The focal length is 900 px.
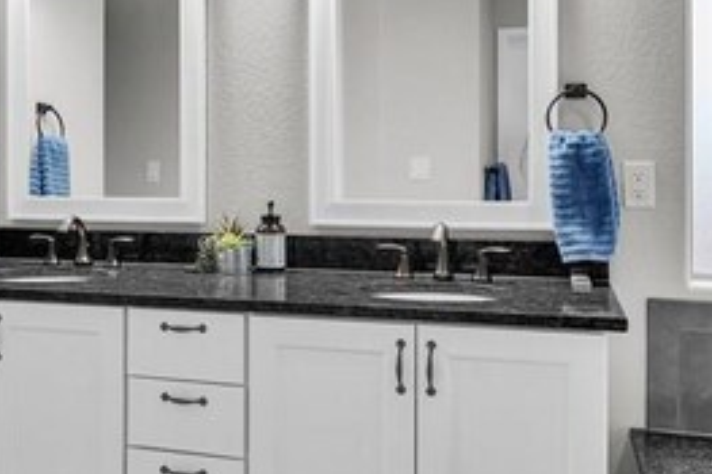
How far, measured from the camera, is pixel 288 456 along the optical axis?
6.94 ft

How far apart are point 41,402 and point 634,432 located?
1535 mm

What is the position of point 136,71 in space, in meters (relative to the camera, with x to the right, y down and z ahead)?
(-0.70, -0.53, 2.79)

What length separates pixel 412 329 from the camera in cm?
202

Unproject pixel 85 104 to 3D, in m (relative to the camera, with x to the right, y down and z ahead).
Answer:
(-0.89, -0.44, 2.86)

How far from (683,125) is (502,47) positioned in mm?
524

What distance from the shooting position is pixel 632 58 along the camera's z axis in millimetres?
2426

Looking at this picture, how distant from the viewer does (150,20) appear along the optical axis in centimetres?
278

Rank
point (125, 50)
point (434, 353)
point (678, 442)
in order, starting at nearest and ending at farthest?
point (434, 353) < point (678, 442) < point (125, 50)

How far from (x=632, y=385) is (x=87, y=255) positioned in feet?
5.46

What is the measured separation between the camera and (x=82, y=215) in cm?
288

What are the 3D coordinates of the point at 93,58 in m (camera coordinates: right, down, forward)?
(-0.86, -0.58, 2.84)

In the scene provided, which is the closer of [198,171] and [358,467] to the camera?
[358,467]

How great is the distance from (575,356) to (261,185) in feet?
3.81

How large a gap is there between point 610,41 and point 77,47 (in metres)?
1.67

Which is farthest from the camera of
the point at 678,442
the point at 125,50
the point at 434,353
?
the point at 125,50

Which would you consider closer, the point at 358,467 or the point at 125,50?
the point at 358,467

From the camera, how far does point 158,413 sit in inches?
86.2

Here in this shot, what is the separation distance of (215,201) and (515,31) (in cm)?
104

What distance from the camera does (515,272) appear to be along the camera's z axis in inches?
99.8

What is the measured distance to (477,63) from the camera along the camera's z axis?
2.54 meters

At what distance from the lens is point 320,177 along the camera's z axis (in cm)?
267

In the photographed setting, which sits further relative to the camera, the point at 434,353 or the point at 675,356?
the point at 675,356
